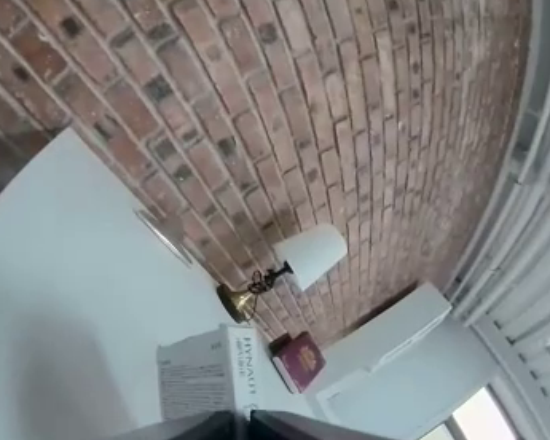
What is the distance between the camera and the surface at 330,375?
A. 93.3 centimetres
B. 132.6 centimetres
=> B.
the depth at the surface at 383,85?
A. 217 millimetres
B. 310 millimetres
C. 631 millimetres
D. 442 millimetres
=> C.
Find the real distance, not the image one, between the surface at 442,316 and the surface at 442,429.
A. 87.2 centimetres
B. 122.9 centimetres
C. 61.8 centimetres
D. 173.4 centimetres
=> D.
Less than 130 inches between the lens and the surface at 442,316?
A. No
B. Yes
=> B.
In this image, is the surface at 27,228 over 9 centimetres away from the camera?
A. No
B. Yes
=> B.
